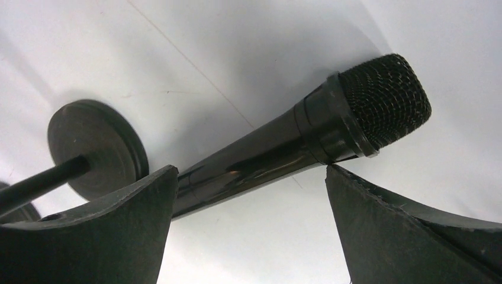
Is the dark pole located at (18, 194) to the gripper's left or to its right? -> Left
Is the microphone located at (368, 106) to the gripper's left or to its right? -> Right
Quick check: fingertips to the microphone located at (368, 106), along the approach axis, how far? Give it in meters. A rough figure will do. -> 0.01 meters
